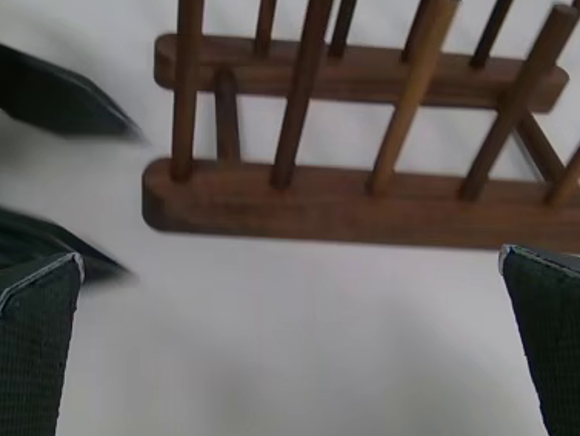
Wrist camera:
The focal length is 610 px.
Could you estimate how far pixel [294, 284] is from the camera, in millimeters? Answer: 222 mm
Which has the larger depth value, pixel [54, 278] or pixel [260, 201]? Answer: pixel [260, 201]
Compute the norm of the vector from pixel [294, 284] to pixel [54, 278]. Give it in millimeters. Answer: 138 mm
